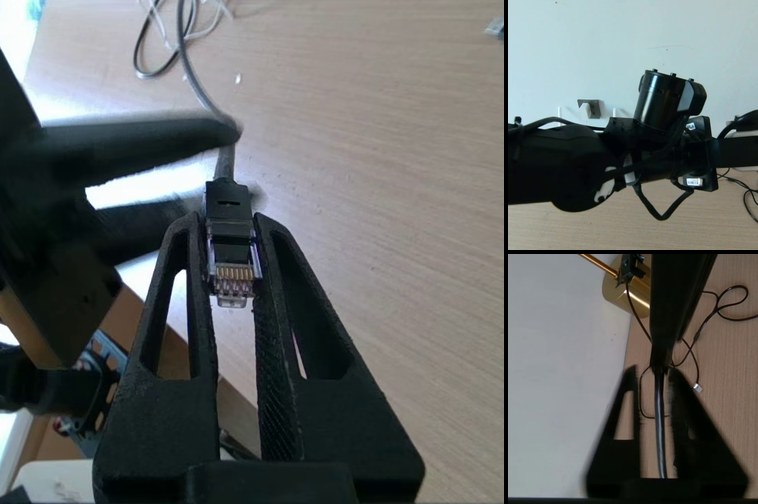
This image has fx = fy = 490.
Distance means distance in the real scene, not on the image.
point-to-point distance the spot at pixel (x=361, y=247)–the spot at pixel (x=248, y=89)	237 mm
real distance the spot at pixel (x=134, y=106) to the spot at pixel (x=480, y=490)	616 mm
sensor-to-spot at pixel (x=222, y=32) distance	598 mm
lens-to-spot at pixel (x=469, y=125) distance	382 mm
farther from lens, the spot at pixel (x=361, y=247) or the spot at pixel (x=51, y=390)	The spot at pixel (x=51, y=390)
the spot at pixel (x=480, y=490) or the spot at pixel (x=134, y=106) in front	The spot at pixel (x=480, y=490)
